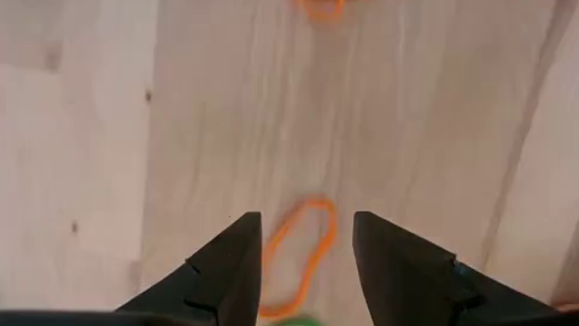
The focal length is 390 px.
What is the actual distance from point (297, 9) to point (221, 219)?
113 millimetres

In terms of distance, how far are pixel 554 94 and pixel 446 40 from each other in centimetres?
6.2

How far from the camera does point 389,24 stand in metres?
0.189

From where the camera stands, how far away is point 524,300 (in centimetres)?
6.2

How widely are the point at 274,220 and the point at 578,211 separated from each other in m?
0.164

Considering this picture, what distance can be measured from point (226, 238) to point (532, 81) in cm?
18.5

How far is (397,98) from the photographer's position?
19.8 cm

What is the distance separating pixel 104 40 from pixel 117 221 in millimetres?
94

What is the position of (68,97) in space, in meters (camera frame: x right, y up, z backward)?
(-0.112, 0.033, -0.191)

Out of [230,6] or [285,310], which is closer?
[230,6]

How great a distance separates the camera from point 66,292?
21.6 centimetres

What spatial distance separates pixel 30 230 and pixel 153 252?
0.225 feet

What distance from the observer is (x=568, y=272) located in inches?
8.78

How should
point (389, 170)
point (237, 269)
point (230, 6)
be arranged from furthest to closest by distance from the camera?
point (389, 170)
point (230, 6)
point (237, 269)

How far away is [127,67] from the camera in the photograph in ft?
0.620

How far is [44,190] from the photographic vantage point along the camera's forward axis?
0.661 feet

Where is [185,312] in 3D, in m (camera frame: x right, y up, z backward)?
(-0.015, -0.021, -0.055)

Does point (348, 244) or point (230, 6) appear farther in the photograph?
point (348, 244)

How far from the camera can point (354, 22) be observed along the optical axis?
0.188 m

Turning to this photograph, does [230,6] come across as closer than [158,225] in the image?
Yes

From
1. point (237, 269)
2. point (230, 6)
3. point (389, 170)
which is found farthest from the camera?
point (389, 170)

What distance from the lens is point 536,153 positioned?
0.207 metres

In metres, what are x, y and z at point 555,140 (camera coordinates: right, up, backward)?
(0.136, 0.011, -0.205)
